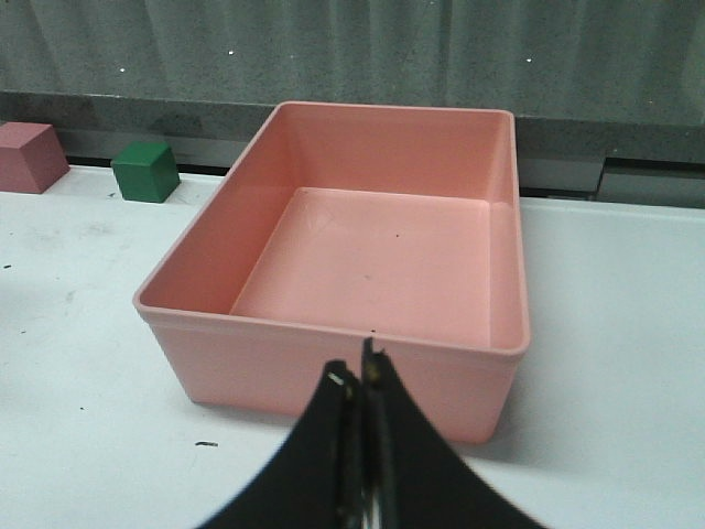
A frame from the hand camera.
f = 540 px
Query: the green cube @ (145,170), width
Answer in centimetres.
Result: 6 cm
Query: Let me know the depth of the pink cube @ (33,160). Answer in centimetres.
Result: 63 cm
Query: Tell me the distance between the camera and the green cube @ (145,170). Answer in centimetres.
Result: 59 cm
Query: In this picture, how far from the camera is the pink bin? Answer in centimetres.
Result: 57 cm
